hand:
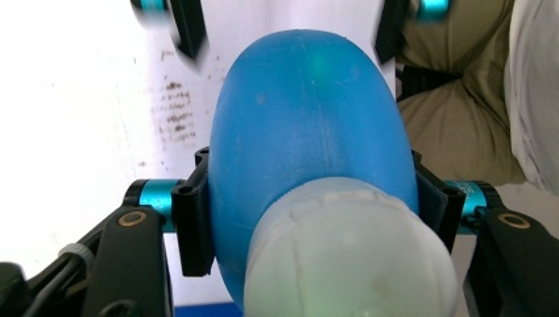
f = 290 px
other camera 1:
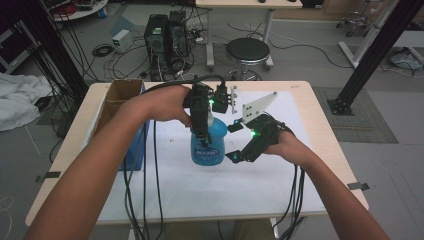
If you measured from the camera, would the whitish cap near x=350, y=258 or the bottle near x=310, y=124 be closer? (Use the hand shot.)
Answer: The whitish cap
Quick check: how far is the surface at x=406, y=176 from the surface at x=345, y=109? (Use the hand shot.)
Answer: 2.7 centimetres
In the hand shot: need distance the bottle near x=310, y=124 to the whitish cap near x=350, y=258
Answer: 3.8 centimetres
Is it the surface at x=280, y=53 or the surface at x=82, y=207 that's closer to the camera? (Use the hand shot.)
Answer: The surface at x=280, y=53
